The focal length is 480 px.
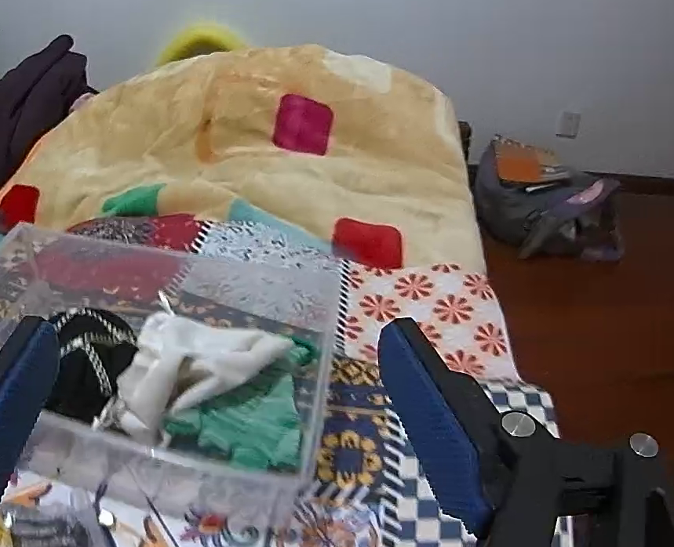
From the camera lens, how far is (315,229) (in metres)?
0.599

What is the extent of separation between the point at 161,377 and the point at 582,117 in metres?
1.747

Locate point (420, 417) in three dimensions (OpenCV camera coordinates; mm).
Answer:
(19, 30, 99)

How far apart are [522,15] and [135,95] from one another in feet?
4.109

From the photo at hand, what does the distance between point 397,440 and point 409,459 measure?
17 millimetres

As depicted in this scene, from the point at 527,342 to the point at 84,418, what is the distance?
3.612 feet

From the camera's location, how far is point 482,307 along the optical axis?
49.8 cm

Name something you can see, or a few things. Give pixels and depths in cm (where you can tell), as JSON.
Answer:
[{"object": "green cloth", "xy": [253, 428], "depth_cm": 28.6}, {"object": "clear plastic box", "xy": [312, 334]}, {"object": "white pouch", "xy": [206, 357], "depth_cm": 28.3}, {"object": "yellow blanket", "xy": [269, 153], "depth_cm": 67.8}, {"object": "backpack", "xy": [544, 193], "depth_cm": 130.8}]

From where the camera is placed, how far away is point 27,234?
328mm

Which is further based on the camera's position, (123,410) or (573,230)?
(573,230)

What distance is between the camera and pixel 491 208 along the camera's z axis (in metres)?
1.410

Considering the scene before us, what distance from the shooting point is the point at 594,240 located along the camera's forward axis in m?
1.362

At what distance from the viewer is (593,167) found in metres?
1.688

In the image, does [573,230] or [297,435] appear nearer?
[297,435]

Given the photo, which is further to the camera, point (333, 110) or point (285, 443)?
point (333, 110)

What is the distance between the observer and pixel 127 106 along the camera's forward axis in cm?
72.4

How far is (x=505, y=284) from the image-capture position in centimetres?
131.5

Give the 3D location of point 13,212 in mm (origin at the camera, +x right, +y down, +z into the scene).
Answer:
(-491, -83, 621)
